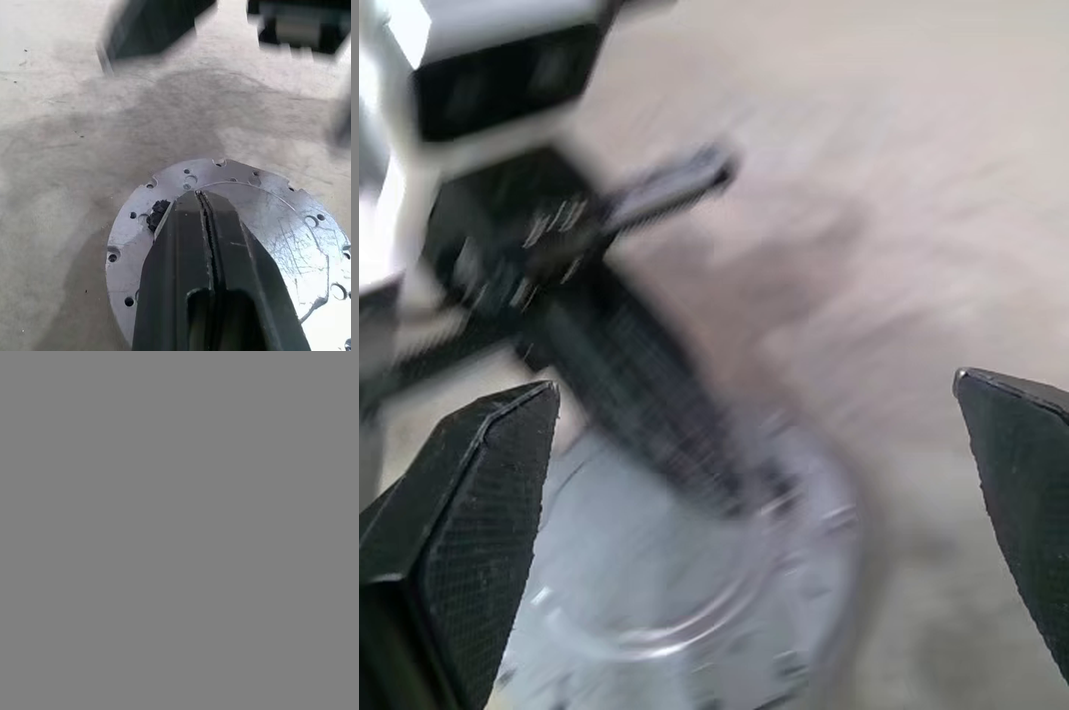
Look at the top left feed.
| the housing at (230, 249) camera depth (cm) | 6 |
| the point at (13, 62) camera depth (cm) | 22 |
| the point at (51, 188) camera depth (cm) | 15 |
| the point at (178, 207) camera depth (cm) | 9 |
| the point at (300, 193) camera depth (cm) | 13 |
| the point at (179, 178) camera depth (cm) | 13 |
